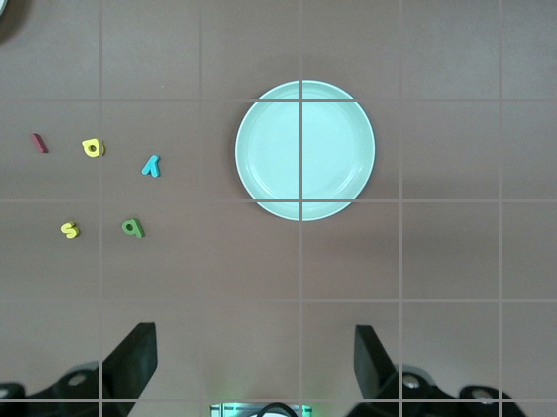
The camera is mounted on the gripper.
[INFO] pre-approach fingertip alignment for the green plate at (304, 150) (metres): 0.05 to the right / 0.11 up
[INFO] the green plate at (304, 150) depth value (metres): 0.50
